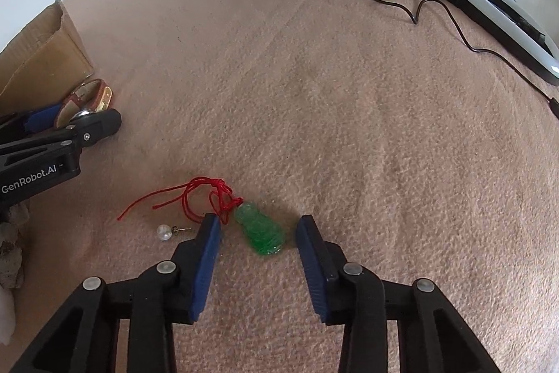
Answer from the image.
If you measured the green pendant with a tape, what would you get along its longest side? (in millimetres)
30
I'm curious how wide the green pendant is. (in millimetres)
15
From this vantage point, how far off is the pearl at pixel (165,231)? (in millimetres)
122
